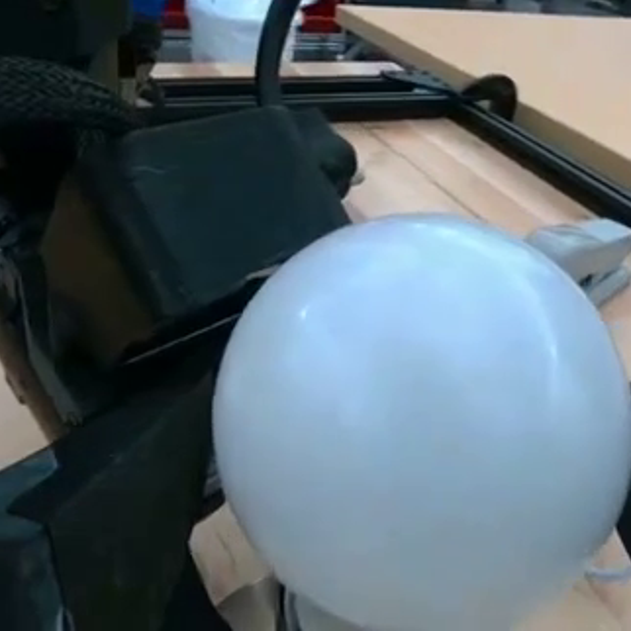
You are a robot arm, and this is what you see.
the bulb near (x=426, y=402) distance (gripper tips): 3.3 cm
